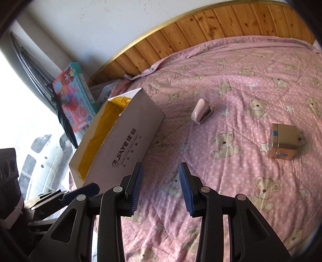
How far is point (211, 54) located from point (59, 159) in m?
5.033

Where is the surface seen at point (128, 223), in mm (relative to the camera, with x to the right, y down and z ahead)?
(-75, 217, 238)

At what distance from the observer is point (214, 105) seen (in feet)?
0.976

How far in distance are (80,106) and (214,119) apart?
0.865 m

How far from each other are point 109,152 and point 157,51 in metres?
0.582

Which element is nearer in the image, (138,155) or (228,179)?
(228,179)

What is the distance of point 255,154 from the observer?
0.578 feet

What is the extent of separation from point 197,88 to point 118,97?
10.74 inches

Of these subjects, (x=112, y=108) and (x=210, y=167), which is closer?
(x=210, y=167)

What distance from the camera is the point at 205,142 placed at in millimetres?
258

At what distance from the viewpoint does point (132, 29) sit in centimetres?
47.2

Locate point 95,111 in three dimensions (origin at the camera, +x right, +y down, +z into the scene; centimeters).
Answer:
(-44.4, -15.2, 77.3)

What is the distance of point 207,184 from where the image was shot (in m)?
0.205

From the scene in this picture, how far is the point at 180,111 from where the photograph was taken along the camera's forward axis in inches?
14.18

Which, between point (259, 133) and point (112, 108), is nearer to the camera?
point (259, 133)

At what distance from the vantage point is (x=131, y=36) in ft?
1.693

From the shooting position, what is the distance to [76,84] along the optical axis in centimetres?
68.5
